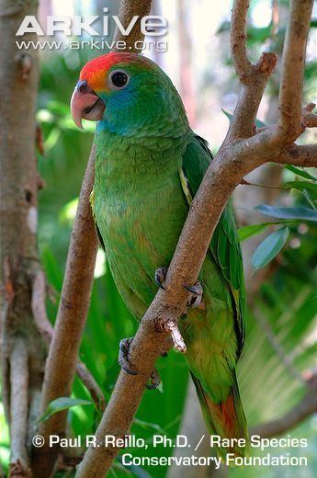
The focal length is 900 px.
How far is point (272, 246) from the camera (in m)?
0.667
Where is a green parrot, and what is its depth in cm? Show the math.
Location: (159, 215)
Edge pixels: (107, 55), (242, 452)
Span in pixels = √((242 − 107)² + (452 − 55)²) = 419 px
True span ≈ 33.0 cm
Distance from the camera = focal length × true span ÷ span in pixels = 900 × 33.0 ÷ 419 = 70.9 cm
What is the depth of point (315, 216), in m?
0.659
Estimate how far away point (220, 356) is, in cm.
74.5
